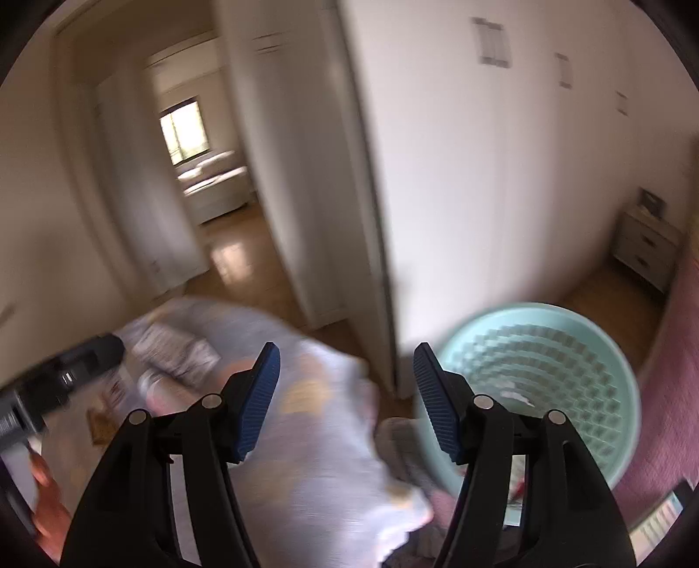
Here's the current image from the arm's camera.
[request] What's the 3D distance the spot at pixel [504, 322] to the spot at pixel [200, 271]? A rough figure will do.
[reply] Approx. 96 in.
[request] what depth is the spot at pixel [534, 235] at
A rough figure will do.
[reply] Approx. 29 in.
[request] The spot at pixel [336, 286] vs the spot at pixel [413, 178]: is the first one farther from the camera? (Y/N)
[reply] Y.
